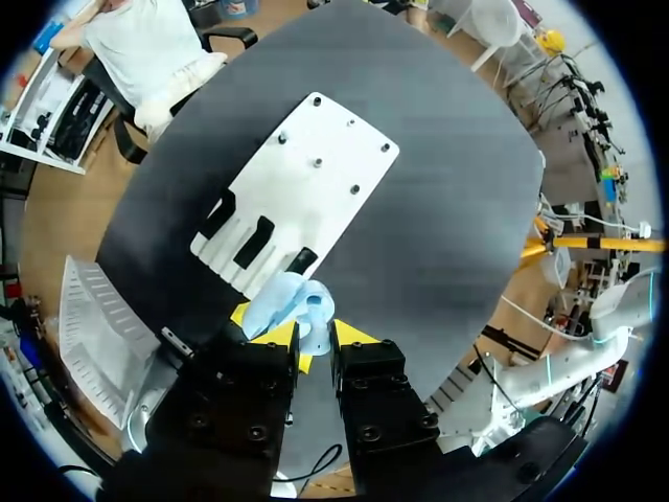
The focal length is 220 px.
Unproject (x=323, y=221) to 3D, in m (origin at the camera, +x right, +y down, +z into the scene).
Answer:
(0.001, -0.029, 0.284)

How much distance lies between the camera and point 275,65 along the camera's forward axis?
0.928 feet

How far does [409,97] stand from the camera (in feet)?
0.984

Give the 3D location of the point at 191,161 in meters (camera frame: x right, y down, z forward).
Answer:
(-0.198, -0.125, 0.277)

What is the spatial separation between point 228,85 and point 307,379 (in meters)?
0.493

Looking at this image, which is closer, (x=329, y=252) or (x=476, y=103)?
(x=329, y=252)

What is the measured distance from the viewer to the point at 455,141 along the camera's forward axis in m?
0.307

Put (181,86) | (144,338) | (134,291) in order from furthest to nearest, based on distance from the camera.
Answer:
1. (181,86)
2. (134,291)
3. (144,338)

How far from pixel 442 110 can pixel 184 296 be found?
1.749 ft

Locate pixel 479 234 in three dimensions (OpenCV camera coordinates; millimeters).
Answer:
(269, -16, 311)

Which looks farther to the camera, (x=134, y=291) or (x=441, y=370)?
(x=441, y=370)

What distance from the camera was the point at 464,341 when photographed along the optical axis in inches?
12.33

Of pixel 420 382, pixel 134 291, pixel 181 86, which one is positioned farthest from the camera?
pixel 181 86

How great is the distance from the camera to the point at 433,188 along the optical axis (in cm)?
30.3

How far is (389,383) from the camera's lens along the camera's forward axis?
0.220ft

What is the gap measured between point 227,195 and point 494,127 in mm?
527

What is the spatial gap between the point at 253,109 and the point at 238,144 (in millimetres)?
65

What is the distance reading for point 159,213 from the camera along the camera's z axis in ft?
0.897

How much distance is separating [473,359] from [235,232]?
5.625 feet

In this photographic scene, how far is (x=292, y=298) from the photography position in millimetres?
121

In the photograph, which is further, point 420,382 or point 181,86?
point 181,86

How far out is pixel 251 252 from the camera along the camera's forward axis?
0.256 meters

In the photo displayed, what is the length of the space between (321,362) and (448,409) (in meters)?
0.405
